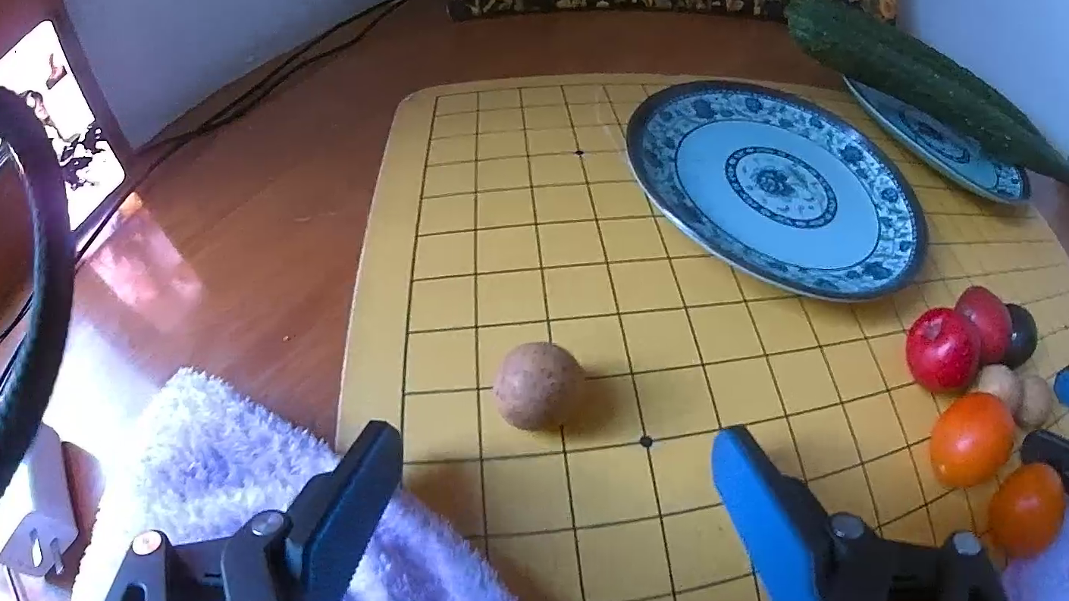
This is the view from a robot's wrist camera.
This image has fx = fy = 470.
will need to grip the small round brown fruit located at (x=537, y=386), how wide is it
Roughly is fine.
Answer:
22 millimetres
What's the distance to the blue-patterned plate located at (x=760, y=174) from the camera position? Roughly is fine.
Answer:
193 millimetres
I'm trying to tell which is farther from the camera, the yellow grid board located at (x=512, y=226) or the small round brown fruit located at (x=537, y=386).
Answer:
the yellow grid board
